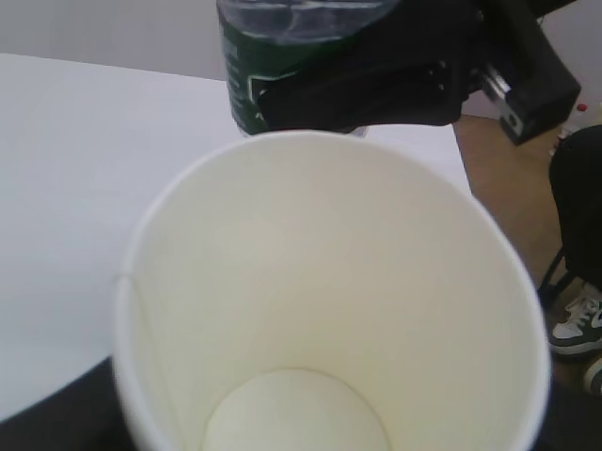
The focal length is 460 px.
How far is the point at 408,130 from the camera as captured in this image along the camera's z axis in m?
0.462

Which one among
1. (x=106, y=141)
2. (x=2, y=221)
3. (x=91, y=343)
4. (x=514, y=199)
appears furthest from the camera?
(x=514, y=199)

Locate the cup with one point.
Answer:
[329,310]

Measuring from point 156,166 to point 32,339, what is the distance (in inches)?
6.69

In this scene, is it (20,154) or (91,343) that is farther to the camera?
(20,154)

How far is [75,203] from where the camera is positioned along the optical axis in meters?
0.331

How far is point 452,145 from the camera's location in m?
0.444

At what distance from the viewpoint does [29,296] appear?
0.263 meters

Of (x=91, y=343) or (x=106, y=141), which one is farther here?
(x=106, y=141)

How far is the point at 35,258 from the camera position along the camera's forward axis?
0.936 ft

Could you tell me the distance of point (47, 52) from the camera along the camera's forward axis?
28.94 inches

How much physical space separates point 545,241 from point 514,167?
43.8cm

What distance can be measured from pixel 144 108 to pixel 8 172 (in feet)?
0.457

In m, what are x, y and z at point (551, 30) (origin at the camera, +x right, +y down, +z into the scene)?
(1.042, -0.748, 1.943)

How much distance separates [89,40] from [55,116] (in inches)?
18.05

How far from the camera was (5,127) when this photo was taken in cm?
39.8

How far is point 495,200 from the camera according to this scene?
1666 millimetres

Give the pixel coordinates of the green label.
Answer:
(249, 67)

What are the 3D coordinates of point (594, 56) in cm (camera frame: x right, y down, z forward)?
(122.0, -63.8, 193.7)
